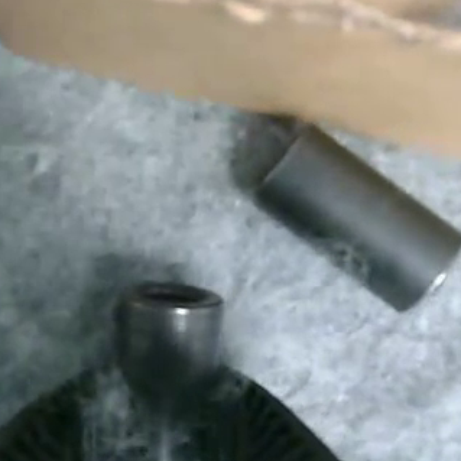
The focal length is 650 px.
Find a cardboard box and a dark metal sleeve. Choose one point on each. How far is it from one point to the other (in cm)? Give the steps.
Cardboard box: at (408, 85), depth ≈ 9.9 cm
Dark metal sleeve: at (327, 194), depth ≈ 11.1 cm
Difference in the image plane ≈ 1.8 cm
Depth difference = 11.1 − 9.9 = 1.2 cm
Straight-line distance = √(difference in the image plane² + depth difference²) = √(1.8² + 1.2²) = 2.2 cm
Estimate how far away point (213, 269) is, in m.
0.122
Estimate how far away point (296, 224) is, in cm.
11.7
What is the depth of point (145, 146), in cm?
12.5
